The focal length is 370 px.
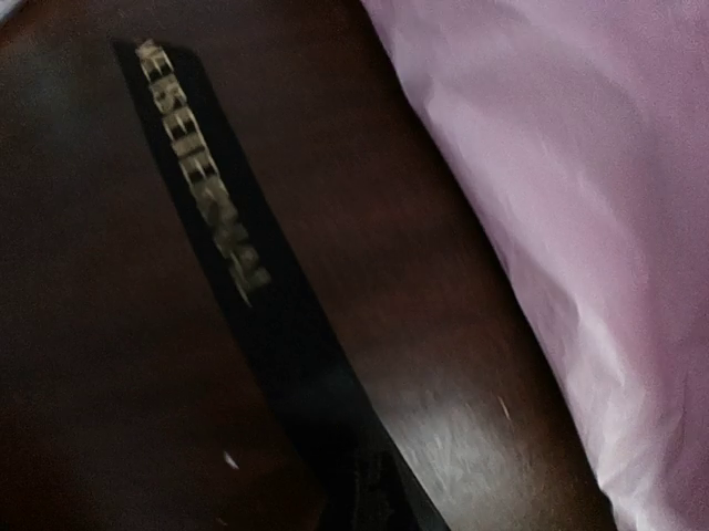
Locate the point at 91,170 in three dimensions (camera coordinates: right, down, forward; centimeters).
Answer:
(-8.5, -3.3, 9.2)

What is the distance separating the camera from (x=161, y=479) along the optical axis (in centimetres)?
8.8

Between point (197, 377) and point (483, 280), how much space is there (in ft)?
0.306

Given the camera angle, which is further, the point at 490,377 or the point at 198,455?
the point at 490,377

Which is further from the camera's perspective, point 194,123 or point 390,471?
point 194,123

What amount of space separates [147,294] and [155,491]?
60 millimetres

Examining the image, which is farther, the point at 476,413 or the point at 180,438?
the point at 476,413

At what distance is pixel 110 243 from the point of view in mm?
92

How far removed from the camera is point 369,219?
112 mm

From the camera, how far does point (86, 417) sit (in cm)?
8.5

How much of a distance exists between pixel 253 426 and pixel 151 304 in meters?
0.045

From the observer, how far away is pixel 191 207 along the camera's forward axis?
0.099 m

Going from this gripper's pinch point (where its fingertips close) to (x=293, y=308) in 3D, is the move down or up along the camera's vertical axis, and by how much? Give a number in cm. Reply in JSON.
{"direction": "up", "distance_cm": 4.4}

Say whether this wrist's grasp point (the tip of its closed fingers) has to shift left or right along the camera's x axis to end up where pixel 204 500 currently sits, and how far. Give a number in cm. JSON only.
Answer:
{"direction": "left", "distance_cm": 4.9}

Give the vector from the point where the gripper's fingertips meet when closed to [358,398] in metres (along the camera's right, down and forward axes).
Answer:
(-0.003, -0.017, 0.012)

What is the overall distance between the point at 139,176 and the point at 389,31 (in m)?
0.097

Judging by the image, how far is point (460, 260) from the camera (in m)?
0.118

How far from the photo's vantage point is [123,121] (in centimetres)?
9.6

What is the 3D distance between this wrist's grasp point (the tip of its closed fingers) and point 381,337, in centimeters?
3.9

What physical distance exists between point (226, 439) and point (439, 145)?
0.111 metres

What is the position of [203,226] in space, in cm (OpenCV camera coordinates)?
(-4.6, -1.5, 9.9)

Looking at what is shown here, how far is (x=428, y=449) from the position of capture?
10.8 cm

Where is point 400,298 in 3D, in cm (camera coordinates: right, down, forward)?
(1.1, 0.6, 11.2)

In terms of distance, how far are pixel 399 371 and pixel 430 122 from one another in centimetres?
7.9

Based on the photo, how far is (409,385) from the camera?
109 millimetres
